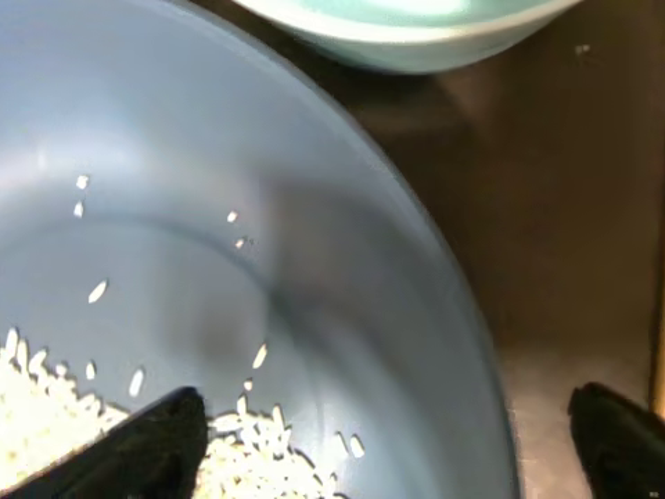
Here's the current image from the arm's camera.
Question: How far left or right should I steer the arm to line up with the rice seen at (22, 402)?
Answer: From here, 10.0 centimeters to the left.

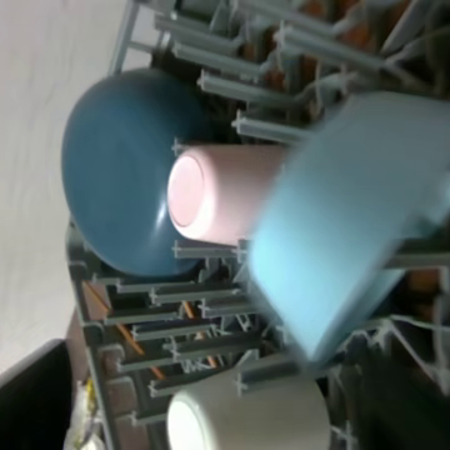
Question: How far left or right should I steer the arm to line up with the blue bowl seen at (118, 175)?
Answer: From here, 7.3 centimeters to the left.

